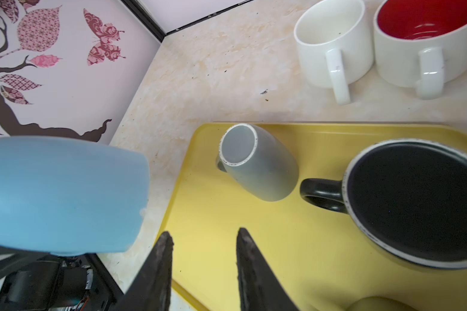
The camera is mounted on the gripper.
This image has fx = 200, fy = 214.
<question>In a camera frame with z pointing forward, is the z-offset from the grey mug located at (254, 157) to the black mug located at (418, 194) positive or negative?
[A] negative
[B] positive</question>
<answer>A</answer>
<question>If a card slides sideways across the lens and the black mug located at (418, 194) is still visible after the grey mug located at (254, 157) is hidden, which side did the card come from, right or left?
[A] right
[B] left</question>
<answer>B</answer>
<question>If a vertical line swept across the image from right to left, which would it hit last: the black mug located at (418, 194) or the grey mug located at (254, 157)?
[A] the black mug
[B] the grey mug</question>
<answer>B</answer>
